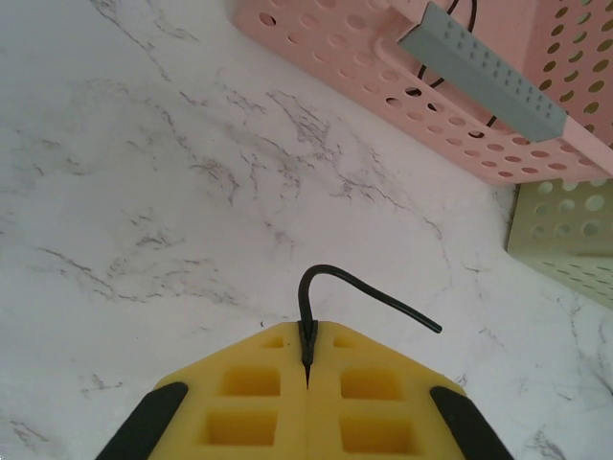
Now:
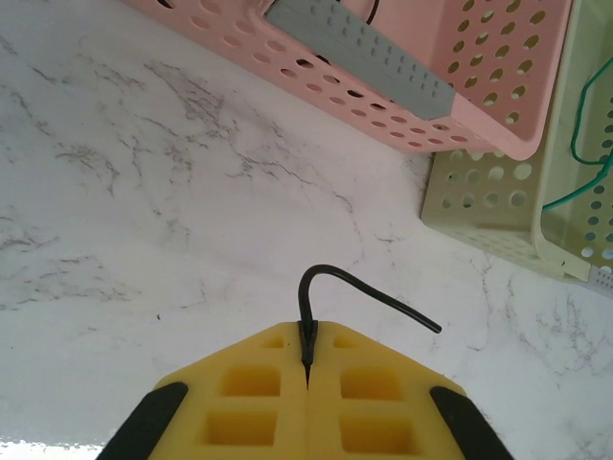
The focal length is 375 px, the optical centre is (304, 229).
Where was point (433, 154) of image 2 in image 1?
[518, 188]
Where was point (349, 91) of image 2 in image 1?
[450, 119]
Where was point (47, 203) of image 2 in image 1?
[178, 207]
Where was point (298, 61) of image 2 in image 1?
[407, 90]
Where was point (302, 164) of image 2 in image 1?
[396, 189]
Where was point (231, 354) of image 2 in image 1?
on the gripper
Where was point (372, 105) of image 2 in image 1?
[470, 133]
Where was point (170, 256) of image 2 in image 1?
[276, 266]
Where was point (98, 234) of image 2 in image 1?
[217, 239]
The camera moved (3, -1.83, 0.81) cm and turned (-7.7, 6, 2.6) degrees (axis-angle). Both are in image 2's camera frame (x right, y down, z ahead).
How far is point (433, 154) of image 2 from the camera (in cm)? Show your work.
In image 1: (518, 188)
Lens distortion: small
Corrected for the turn = (518, 188) rotated by (7.7, -6, -2.6) degrees = (470, 131)
Parallax in x = 470 - 433 = 37 px
Pixels from centre = 470 - 304 = 166 px
Depth = (focal length · move right - pixels from centre · move ahead) / parallax = (375 · 3 - 166 · 0.81) / 37 = (1125 - 134.46) / 37 = 990.54 / 37 = 26.8 cm
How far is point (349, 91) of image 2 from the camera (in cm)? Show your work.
In image 1: (450, 119)
Lens distortion: small
Corrected for the turn = (450, 119) rotated by (7.7, -6, -2.6) degrees = (406, 61)
Parallax in x = 406 - 349 = 57 px
Pixels from centre = 406 - 304 = 102 px
Depth = (focal length · move right - pixels from centre · move ahead) / parallax = (375 · 3 - 102 · 0.81) / 57 = (1125 - 82.62) / 57 = 1042.38 / 57 = 18.3 cm
